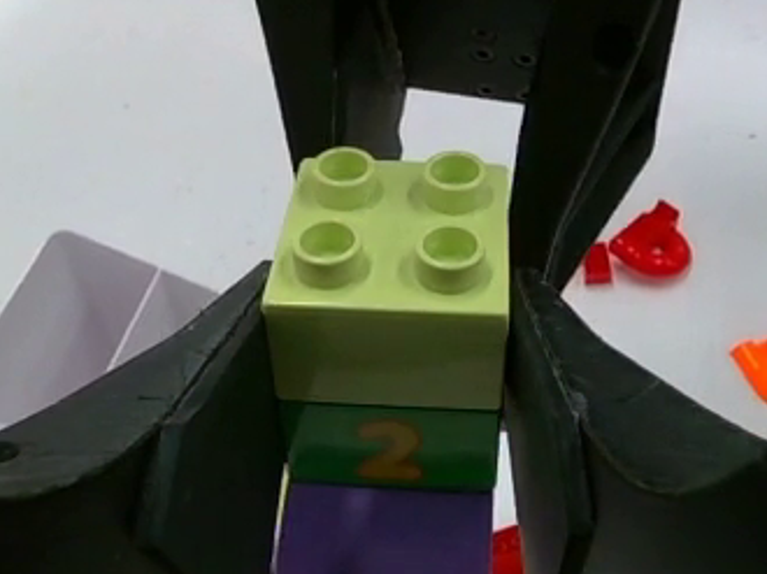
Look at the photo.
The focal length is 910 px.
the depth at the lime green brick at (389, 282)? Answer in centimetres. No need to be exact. In this image, the depth of the lime green brick at (389, 282) is roughly 12 cm.
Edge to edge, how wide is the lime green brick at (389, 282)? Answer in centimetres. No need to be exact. For the lime green brick at (389, 282), the width is 3 cm.
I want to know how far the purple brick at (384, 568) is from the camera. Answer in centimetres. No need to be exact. From the lens, the purple brick at (384, 568) is about 13 cm away.
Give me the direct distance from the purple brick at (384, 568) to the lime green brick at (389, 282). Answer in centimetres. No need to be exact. The purple brick at (384, 568) and the lime green brick at (389, 282) are 5 cm apart.
